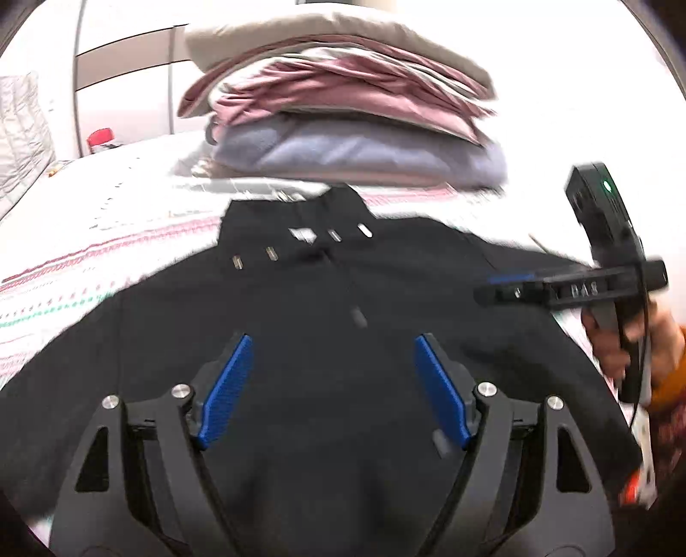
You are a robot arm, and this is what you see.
From the camera's point of view, which is nearer: the surface at (355, 80) or the surface at (487, 207)?
[A] the surface at (487, 207) [B] the surface at (355, 80)
-> B
how far away is the surface at (355, 181) from the camera in this shot
[A] 652 mm [B] 330 mm
-> A
Range to the surface at (418, 206)?
[A] 632 mm [B] 362 mm
-> A
Camera distance of the surface at (415, 163)?
[A] 331 mm [B] 643 mm
-> B
If I'm looking through this camera, how far away is the surface at (234, 450)?
[A] 662 mm [B] 159 mm [C] 78 mm [D] 324 mm
-> B
What's the range from the camera to the surface at (188, 415)?
[A] 134 mm [B] 63 mm [C] 287 mm
-> B
Based on this photo, what's the distance between the surface at (415, 163) and the surface at (355, 80)?
[A] 742 mm [B] 451 mm [C] 1221 mm [D] 274 mm
-> D
